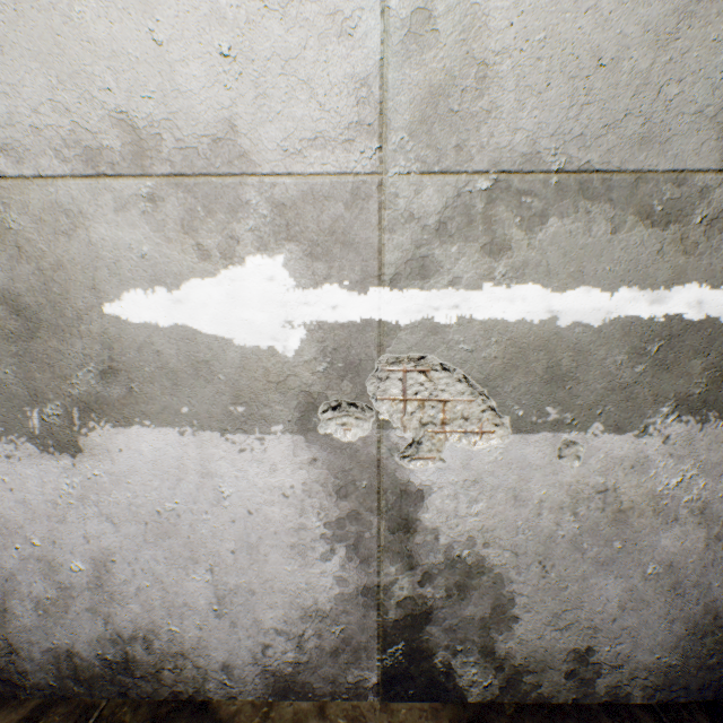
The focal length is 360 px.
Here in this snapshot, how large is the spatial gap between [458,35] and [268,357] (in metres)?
1.23

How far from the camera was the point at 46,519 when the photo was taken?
1.56m

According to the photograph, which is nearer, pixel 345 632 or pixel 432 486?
pixel 432 486

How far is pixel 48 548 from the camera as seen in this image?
5.18 ft

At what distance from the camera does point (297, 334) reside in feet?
4.66

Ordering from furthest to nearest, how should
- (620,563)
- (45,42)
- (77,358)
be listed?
(620,563) → (77,358) → (45,42)

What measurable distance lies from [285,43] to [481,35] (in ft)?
1.97

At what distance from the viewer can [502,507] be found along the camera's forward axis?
153 centimetres

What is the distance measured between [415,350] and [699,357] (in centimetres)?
112

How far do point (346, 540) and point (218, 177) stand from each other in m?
1.51

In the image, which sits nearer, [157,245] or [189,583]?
[157,245]

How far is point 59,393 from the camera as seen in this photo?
4.83 feet

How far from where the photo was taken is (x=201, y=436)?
1497 millimetres

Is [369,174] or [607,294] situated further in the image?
[607,294]

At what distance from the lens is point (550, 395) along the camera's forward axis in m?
1.45

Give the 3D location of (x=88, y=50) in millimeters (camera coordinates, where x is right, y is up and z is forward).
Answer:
(-848, 968, 1124)

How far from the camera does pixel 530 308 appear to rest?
54.7 inches

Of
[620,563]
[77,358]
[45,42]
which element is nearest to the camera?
[45,42]

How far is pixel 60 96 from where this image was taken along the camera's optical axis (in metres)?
1.18

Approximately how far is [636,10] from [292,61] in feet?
3.40

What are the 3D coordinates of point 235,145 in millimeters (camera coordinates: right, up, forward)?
(-431, 741, 1238)

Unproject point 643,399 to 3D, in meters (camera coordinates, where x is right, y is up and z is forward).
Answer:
(1.13, -0.15, 1.45)

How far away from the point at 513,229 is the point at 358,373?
78cm
